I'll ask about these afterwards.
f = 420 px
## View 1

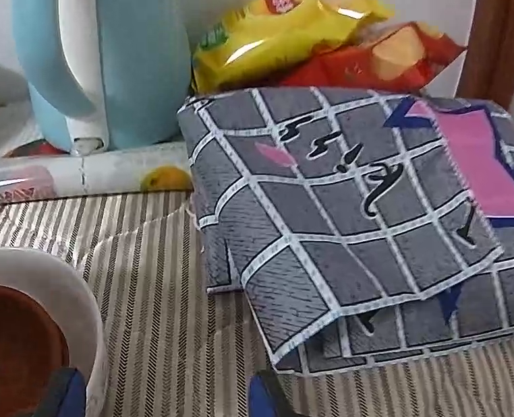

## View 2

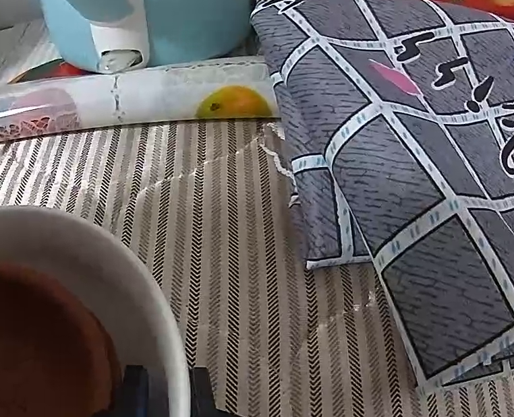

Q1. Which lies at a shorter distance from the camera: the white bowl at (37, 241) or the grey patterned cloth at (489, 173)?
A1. The white bowl

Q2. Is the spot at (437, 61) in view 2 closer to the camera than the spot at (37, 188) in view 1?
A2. Yep

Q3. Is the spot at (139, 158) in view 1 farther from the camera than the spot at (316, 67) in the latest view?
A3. Yep

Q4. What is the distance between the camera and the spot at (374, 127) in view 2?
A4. 13.9 centimeters

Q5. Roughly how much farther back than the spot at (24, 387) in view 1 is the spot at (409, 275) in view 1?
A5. 8.3 centimeters

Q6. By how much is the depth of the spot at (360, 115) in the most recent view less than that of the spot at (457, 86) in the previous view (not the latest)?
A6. 35.9 centimeters

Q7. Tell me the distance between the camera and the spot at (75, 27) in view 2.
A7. 21.9 centimeters

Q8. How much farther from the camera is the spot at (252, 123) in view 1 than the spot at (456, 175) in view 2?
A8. 12.6 centimeters

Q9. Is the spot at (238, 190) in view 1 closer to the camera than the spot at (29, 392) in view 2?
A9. Nope

